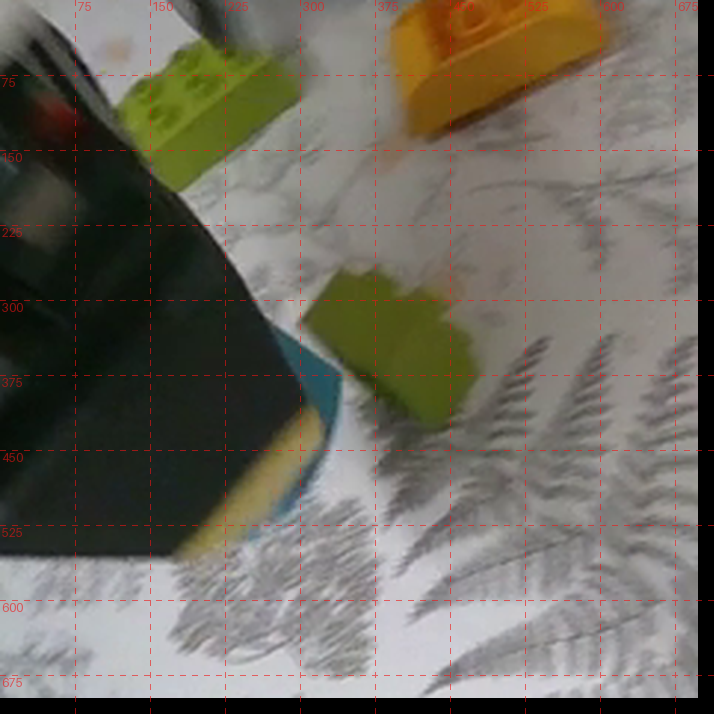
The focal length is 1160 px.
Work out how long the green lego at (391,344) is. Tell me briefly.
1.7 in end to end.
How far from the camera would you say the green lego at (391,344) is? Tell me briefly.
Close to 10.5 in.
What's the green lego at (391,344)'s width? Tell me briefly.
1.0 in or so.
